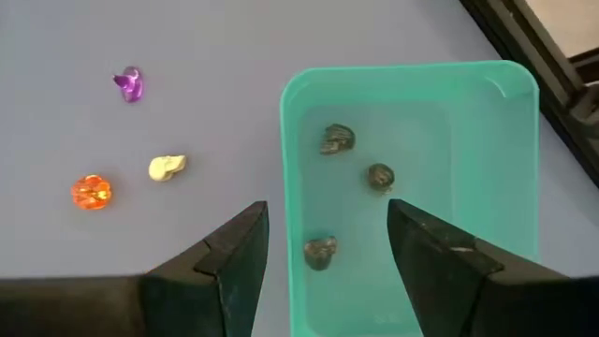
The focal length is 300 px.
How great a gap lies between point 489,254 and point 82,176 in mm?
243

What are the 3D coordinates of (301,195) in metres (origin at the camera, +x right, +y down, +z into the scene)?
(0.003, 0.019, 0.214)

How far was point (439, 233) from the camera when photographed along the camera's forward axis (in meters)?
0.078

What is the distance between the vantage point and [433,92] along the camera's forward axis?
0.194 m

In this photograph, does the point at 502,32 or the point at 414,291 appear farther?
the point at 502,32

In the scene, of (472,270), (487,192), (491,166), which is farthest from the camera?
(487,192)

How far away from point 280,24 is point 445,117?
13.1cm

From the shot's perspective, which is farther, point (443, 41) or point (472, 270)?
point (443, 41)

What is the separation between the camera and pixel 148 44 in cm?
21.0

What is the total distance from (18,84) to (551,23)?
375mm

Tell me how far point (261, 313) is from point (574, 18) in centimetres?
30.5

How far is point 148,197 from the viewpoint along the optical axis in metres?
0.214

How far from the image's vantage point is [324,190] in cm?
21.4

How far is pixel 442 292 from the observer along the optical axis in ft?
0.238

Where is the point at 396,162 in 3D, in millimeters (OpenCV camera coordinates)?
(69, -4, 214)

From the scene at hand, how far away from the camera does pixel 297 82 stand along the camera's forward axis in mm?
150

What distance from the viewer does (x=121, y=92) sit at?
21.0 cm

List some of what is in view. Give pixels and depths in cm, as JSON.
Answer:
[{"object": "teal tray", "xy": [519, 168], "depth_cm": 15.4}]
